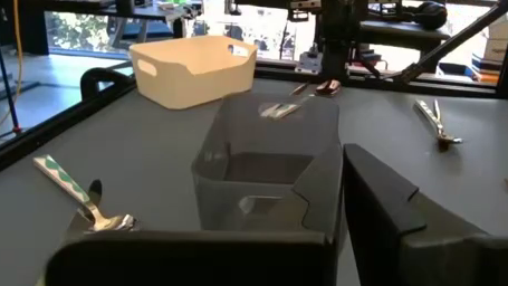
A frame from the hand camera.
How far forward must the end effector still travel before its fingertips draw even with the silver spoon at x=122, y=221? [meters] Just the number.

0.164

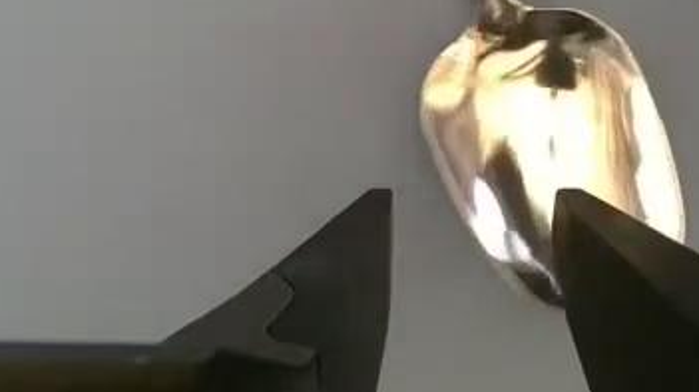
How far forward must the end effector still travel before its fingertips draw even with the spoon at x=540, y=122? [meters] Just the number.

0.009

